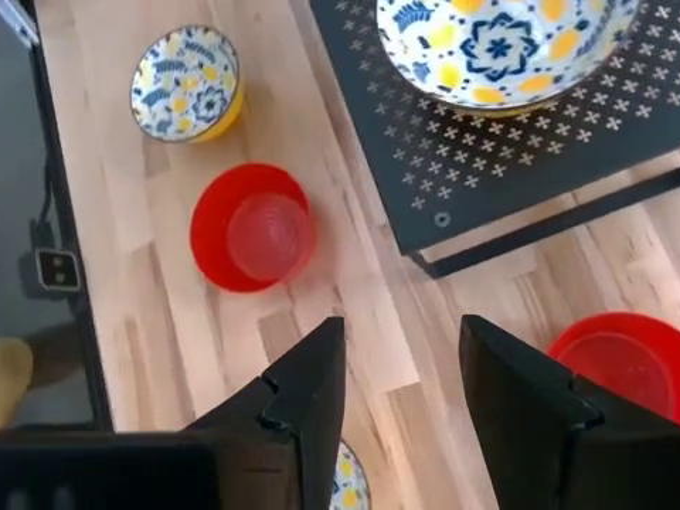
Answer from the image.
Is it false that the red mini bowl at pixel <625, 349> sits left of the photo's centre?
yes
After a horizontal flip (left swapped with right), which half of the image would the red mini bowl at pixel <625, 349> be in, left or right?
left
